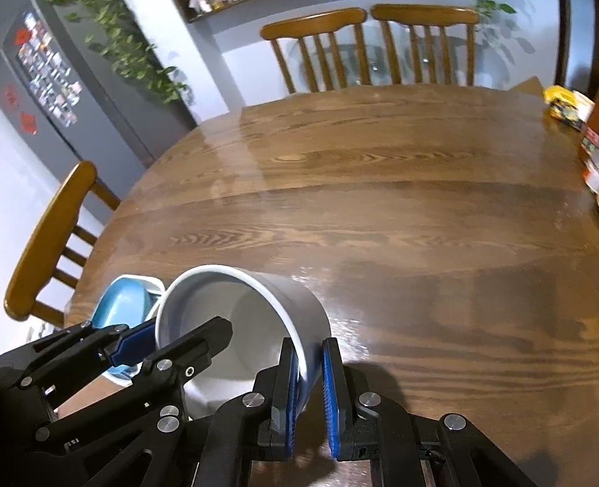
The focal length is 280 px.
Query: Is pixel <180, 135> out past 70 cm from the camera?
Result: yes
Query: Any idea how far pixel <108, 334> is from pixel <83, 345>?
Result: approximately 1.6 cm
Query: Estimate the distance from the camera to pixel <417, 452>.
Result: approximately 5.0 cm
Query: Pixel <83, 345> vs pixel <452, 280>: is the first one nearer the camera?
Result: yes
Query: For this photo, is pixel <108, 334> or pixel <482, 91> closer to the camera?
Result: pixel <108, 334>
Query: If I'm looking through this camera, how far away is pixel <519, 348>?
Result: approximately 18.0 cm
